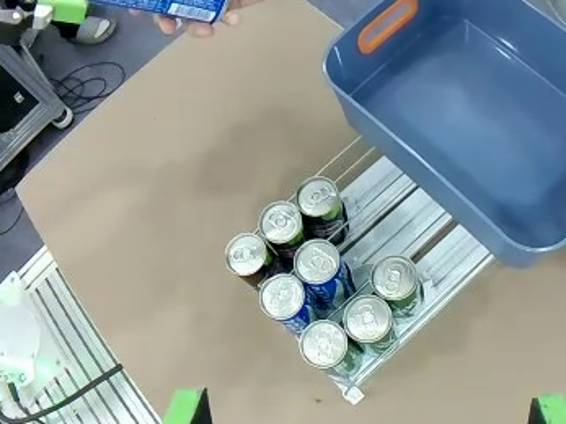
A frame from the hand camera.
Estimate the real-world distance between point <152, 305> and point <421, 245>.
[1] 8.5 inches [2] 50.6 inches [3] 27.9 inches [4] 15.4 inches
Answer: [4]
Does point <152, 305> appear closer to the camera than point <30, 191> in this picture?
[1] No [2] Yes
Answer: [2]
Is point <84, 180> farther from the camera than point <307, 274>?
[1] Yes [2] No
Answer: [1]
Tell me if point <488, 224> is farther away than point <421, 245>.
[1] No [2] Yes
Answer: [1]
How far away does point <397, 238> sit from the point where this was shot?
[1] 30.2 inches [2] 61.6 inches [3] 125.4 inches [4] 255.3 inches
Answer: [1]
